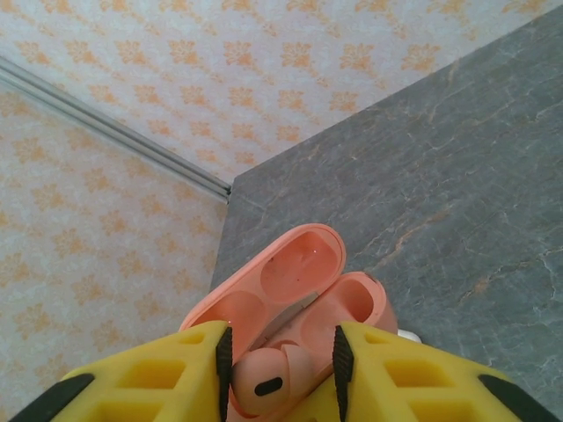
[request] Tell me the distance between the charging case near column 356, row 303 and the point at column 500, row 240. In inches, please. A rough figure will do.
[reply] Looks like 13 in.
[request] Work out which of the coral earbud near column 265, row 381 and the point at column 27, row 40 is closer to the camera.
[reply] The coral earbud near column 265, row 381, by the look of it.
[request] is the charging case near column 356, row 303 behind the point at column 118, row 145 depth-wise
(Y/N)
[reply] N
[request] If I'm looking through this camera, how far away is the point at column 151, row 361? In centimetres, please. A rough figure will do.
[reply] The point at column 151, row 361 sits about 7 cm away.
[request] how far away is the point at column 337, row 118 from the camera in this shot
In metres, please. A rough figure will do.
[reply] About 0.65 m from the camera.
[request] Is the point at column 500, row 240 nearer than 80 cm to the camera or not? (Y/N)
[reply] Y
